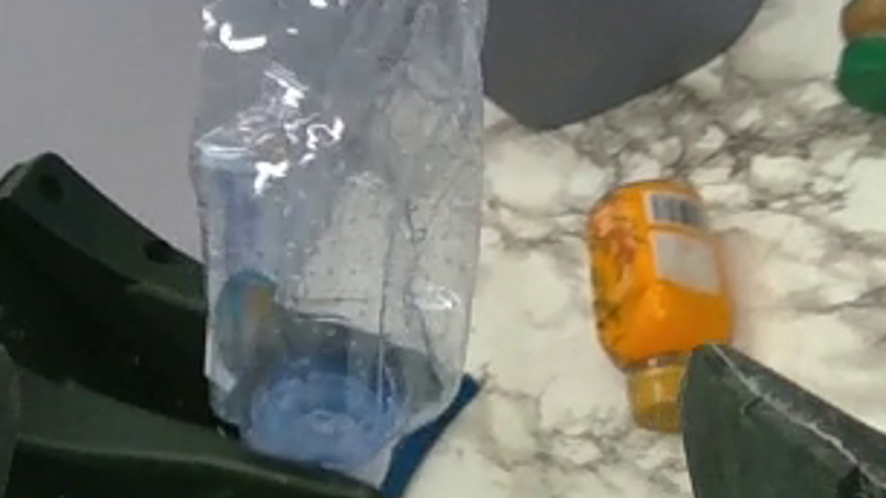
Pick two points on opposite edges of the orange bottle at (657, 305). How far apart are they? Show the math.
Physical size ≈ 6.4 cm
Opposite edges: (595, 320), (725, 290)
Size in pixels = √((725 − 595)² + (320 − 290)²) = 133 px
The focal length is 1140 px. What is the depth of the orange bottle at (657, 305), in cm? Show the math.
Depth = focal length × physical size ÷ size in pixels = 1140 × 6.4 ÷ 133 = 54.9 cm
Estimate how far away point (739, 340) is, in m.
0.553
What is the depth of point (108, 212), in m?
0.294
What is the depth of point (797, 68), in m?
0.621
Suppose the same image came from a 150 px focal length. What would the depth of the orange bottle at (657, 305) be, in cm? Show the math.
Depth = focal length × physical size ÷ size in pixels = 150 × 6.4 ÷ 133 = 7.2 cm
